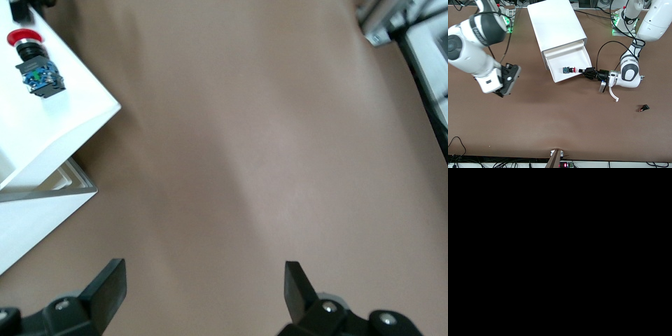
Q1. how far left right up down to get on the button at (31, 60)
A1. 22.6 cm left; 17.3 cm up.

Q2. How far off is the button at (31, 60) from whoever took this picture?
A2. Around 33.0 cm.

